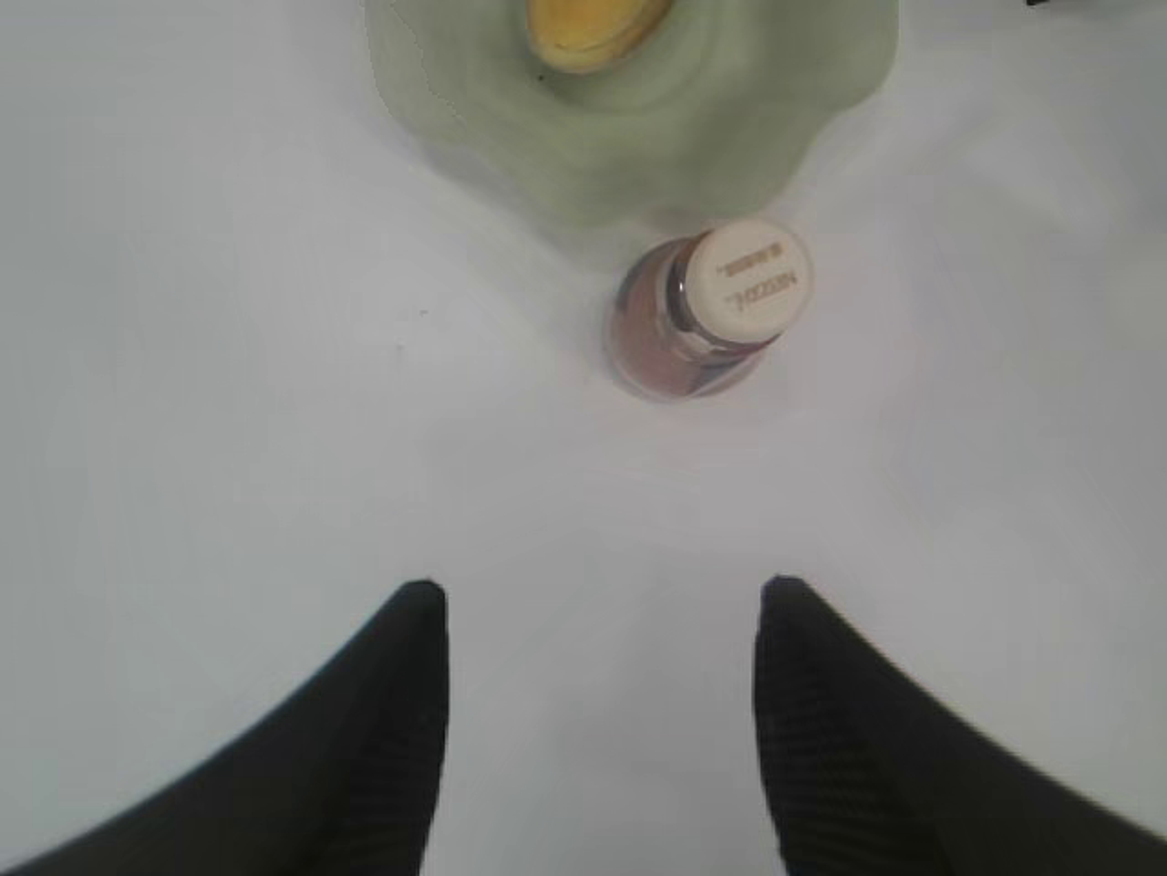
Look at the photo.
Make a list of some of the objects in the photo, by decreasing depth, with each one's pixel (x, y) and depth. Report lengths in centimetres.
green scalloped plate: [724, 103]; 39.3 cm
jar with white lid: [695, 316]; 24.3 cm

